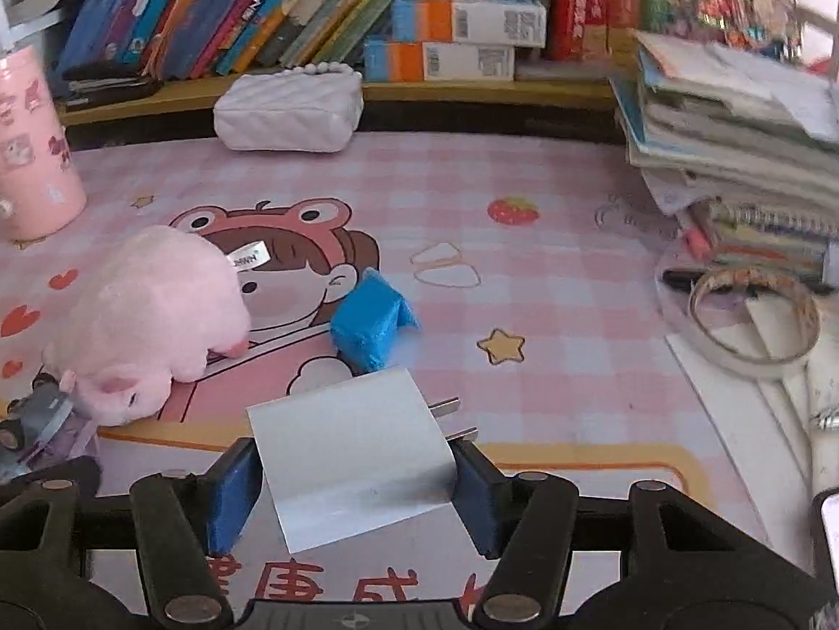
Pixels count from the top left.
Input: In a depth visualization where nearer surfaces are drawn brighter, which would appear darker, the white quilted pouch or the white charger block @ x=356, y=457?
Output: the white quilted pouch
Input: If the arm swaps the places of the pink cylinder @ x=30, y=172 and the white quilted pouch, which way does the white quilted pouch travel in the image, right or left?
Output: left
Input: Should I tell a person facing the camera to turn to their right from the pink cylinder @ x=30, y=172 to find the pink plush?
Output: no
Input: A tight bounding box around the pink plush must grow to also include the white charger block @ x=356, y=457. Which side edge has to be pushed outward, the left or right one?
Output: right
Input: Relative to the white charger block @ x=356, y=457, does the pink plush belong to the foreground or the background of the shot?
Output: the background
